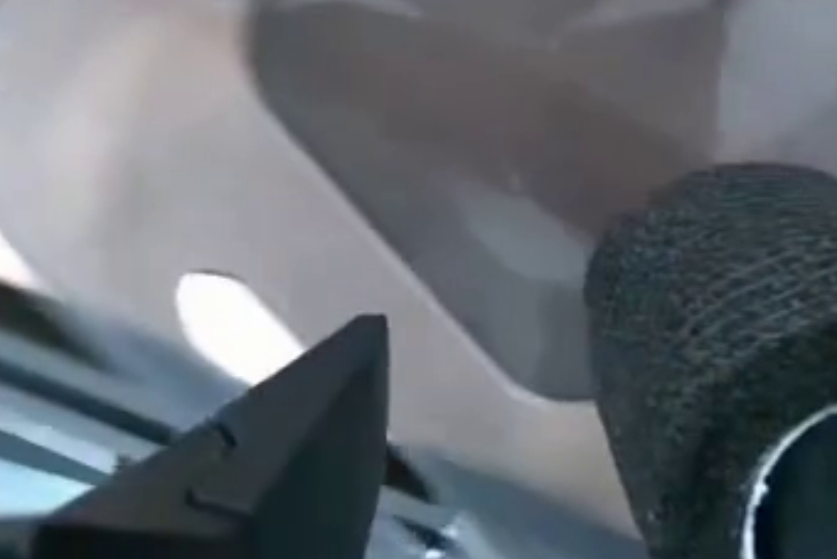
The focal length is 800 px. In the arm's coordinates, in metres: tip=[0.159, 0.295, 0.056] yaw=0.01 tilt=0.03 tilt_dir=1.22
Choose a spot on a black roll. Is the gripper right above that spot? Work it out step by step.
Black roll: at (808, 368)
Going straight down, the gripper lands at: (524, 185)
Gap right in the image ≈ 0.025 m
Gap up in the image ≈ 0.010 m, ignoring height (the point only appears below the landing spot because of the viewpoint)
Image right, in the arm's axes = (cos(yaw), sin(yaw)) = (cos(0.01), sin(0.01)) = (1.000, 0.010)
Image up, in the arm's axes = (-sin(yaw), cos(yaw)) = (-0.010, 1.000)
Move = gap right × image right + gap up × image up = 0.025 × (1.000, 0.010) + 0.010 × (-0.010, 1.000) = (0.025, 0.010) m
New position = tip + move = (0.159, 0.295) + (0.025, 0.010) = (0.184, 0.305) m
Length of the move = √(0.025² + 0.010²) = 0.027 m
Lined up (within 0.02 m)? 0.027 ≥ 0.02, so no
